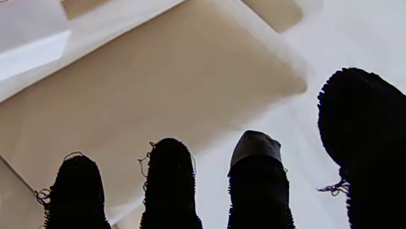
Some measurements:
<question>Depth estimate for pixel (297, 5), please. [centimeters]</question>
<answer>Close to 63.7 centimeters.</answer>
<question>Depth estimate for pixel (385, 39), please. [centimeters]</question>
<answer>67.3 centimeters from the camera.</answer>
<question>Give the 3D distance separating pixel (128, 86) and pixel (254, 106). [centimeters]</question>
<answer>About 18.7 centimeters, straight-line.</answer>
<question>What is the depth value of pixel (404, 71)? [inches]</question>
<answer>That's 26.4 inches.</answer>
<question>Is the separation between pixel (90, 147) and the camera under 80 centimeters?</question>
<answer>Yes</answer>
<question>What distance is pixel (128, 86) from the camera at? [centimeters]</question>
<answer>It's 53.4 centimeters away.</answer>
